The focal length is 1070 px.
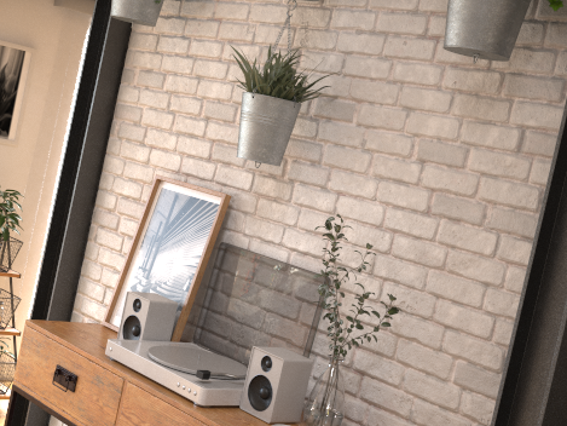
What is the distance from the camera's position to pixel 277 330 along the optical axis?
11.1 feet

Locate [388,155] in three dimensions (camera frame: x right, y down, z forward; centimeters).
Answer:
(31, -17, 319)

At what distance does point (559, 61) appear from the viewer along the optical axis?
9.22ft

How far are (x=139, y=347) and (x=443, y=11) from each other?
1.38 m

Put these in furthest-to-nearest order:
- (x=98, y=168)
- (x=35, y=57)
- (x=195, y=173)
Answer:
1. (x=35, y=57)
2. (x=98, y=168)
3. (x=195, y=173)

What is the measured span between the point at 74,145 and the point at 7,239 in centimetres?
173

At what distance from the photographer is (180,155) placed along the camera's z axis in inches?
153

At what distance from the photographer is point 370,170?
3233 mm

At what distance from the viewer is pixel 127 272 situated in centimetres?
388

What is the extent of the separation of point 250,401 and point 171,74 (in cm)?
143

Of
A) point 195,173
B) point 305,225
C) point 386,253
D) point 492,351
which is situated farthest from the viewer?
point 195,173

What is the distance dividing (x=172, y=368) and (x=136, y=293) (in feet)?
1.46

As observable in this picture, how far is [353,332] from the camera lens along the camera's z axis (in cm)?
320

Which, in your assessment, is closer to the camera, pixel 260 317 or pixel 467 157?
pixel 467 157

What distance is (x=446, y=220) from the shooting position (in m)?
3.01

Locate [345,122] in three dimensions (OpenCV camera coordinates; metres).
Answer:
(0.19, -0.28, 3.33)

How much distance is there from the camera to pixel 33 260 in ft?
20.9

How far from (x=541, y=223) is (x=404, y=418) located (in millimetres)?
716

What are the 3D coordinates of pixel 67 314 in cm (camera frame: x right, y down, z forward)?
(-87, 41, 429)

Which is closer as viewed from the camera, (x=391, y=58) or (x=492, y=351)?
(x=492, y=351)

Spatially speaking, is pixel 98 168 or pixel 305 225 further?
pixel 98 168

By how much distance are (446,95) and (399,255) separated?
0.48m

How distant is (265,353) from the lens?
3.07m
